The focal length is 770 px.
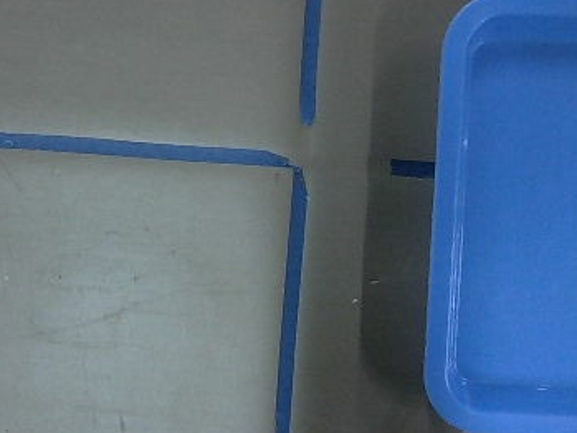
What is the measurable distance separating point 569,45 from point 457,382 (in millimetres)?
222

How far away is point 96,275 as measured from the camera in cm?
49.6

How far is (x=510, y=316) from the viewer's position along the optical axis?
499 millimetres

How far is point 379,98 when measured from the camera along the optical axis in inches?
19.15

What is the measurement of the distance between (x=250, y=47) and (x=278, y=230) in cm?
11.8

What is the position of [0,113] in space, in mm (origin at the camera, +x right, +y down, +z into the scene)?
(-186, -67, 485)

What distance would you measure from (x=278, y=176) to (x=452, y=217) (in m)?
0.11

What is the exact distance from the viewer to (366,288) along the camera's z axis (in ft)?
1.64

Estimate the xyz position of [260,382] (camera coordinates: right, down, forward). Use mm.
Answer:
(-19, 109, 504)

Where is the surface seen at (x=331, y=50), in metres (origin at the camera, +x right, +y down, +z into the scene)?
(0.027, -0.105, 0.483)

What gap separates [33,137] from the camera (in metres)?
0.49

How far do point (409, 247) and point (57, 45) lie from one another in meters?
0.26

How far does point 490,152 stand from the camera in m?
0.49

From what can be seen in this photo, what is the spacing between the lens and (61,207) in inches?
19.34

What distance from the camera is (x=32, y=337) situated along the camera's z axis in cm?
50.0

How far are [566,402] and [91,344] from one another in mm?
304

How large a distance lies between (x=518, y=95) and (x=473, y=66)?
0.03 meters

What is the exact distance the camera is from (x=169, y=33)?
1.578 feet
